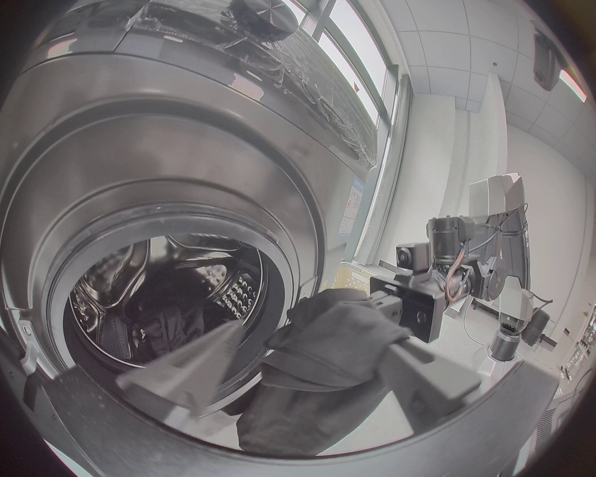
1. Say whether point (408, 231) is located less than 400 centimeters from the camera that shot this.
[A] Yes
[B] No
A
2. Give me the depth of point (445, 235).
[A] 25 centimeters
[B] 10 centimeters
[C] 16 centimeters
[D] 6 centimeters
C
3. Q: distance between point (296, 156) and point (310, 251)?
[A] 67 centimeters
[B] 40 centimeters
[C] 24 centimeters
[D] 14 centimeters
D
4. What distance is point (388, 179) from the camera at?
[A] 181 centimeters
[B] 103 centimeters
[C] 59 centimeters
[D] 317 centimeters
A
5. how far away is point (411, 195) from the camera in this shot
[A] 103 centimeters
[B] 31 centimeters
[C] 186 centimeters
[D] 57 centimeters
C
